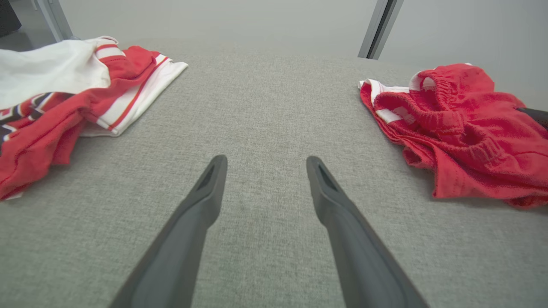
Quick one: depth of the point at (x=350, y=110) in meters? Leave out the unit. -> 0.232
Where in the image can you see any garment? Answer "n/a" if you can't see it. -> (x=462, y=128)
